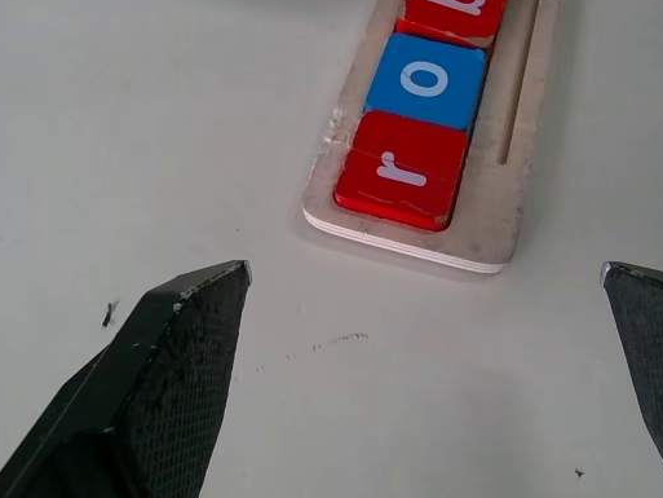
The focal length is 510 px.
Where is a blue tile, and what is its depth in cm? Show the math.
Location: (425, 80)
Edge pixels: (376, 70), (478, 91)
Span in the image = √((478 − 376)² + (91 − 70)²) = 104 px
True span ≈ 3.1 cm
Distance from the camera = focal length × true span / span in the image = 510 × 3.1 / 104 = 15.2 cm
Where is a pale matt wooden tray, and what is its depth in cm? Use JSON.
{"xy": [477, 242], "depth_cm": 13.7}
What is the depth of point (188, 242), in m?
0.141
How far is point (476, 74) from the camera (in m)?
0.152
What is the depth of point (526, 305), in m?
0.134
